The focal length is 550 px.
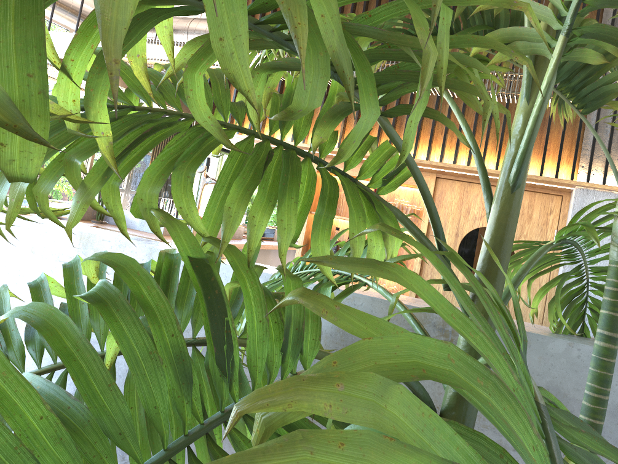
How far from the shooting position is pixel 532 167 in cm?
370

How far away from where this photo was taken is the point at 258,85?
1046 millimetres

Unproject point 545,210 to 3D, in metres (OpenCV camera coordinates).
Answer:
(1.83, -0.16, 4.08)

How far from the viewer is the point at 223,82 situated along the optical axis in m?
1.23

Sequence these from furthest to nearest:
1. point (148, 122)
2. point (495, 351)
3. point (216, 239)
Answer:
point (148, 122), point (216, 239), point (495, 351)

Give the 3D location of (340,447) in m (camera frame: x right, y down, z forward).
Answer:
(0.02, 0.10, 0.28)

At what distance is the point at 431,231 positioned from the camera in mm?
4417

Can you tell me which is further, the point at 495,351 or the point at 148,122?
the point at 148,122

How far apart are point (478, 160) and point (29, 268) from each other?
282 cm

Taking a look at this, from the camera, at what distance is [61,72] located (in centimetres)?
78

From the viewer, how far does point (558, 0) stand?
40.8 inches

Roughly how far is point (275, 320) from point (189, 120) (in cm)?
45

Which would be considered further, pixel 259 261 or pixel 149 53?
pixel 259 261

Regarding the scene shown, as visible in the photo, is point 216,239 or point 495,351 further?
point 216,239

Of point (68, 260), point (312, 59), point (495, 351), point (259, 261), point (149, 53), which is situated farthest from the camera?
point (259, 261)

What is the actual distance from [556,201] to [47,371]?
3789 millimetres

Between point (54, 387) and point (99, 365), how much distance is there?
6 cm

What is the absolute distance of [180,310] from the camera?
1.24m

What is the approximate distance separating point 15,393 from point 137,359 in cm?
14

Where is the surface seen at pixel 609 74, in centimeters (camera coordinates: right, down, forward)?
(85, -45, 146)

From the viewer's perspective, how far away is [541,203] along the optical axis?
4092mm

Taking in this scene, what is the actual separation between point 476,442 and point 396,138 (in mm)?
659

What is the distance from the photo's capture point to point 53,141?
1.00 metres
